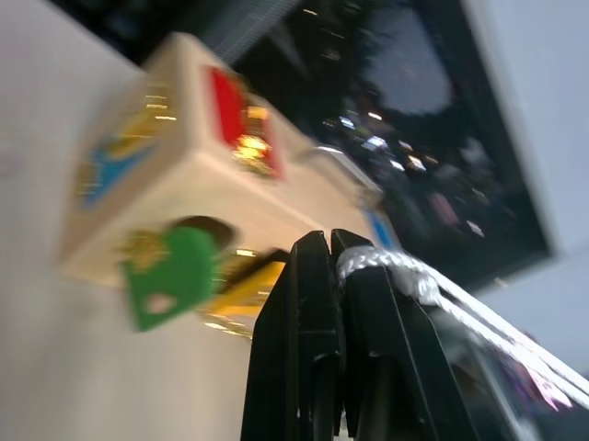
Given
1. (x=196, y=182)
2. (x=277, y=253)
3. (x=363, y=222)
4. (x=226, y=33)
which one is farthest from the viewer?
(x=226, y=33)

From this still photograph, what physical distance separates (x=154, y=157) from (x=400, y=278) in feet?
0.557

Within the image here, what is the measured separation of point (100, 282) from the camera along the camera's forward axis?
0.815 ft

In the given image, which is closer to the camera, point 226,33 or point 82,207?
point 82,207

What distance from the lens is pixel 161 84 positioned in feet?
0.767

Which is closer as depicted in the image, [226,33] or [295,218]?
[295,218]

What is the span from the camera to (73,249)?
0.230 meters

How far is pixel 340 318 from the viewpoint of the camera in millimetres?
65

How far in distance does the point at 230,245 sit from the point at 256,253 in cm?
2.3

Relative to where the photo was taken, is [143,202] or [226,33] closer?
[143,202]

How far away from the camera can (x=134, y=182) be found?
20.8 cm

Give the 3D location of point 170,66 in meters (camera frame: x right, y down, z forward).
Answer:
(-0.080, -0.100, 0.236)

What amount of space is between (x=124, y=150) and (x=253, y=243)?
103 millimetres

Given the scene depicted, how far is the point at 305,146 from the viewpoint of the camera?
314mm

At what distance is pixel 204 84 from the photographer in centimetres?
22.7

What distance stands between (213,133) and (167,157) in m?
0.028

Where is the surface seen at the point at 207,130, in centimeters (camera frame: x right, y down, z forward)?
(-4.7, -4.9, 19.9)

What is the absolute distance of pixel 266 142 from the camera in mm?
253

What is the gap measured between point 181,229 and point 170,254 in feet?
0.062

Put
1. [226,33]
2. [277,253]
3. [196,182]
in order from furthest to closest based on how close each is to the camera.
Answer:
1. [226,33]
2. [277,253]
3. [196,182]

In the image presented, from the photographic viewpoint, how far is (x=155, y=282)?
23.1cm

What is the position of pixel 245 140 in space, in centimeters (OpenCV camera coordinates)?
(-3.0, -5.0, 23.0)

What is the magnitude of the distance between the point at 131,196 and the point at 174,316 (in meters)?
0.080
